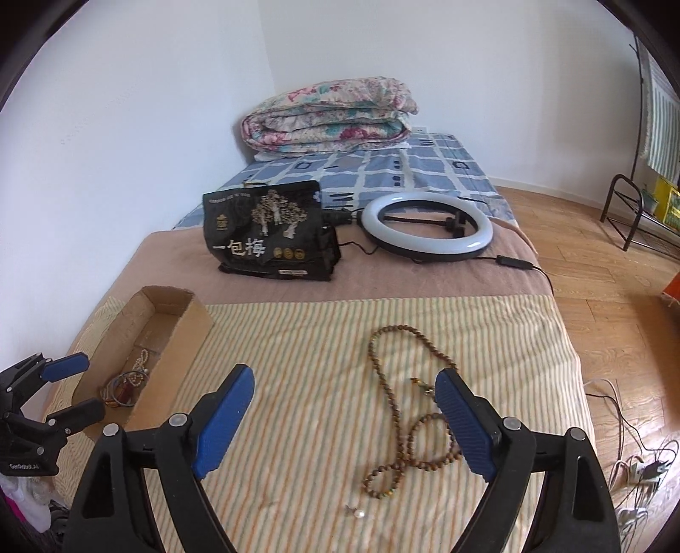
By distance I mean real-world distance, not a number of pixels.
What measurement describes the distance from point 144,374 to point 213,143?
938 millimetres

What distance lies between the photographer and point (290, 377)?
0.29 m

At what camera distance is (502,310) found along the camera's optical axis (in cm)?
30.9

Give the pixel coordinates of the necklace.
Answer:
(397,409)

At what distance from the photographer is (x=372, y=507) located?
180 millimetres

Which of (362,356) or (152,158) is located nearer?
(362,356)

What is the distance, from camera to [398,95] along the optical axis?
75.5cm

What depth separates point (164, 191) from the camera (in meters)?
0.66

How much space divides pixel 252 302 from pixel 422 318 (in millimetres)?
253

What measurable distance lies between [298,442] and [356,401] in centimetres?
7.5

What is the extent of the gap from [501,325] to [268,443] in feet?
1.02

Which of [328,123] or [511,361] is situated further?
[328,123]

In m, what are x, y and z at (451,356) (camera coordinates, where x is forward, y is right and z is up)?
(0.277, 0.126, -0.070)

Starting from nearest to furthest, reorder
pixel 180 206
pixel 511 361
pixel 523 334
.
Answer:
pixel 511 361, pixel 523 334, pixel 180 206

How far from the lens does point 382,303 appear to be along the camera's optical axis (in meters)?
0.35

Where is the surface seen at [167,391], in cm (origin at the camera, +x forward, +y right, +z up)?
(26.1, -22.1, -12.1)

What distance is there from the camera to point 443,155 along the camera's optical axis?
878 millimetres

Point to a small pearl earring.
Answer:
[359, 514]

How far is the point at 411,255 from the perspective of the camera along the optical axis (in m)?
0.39
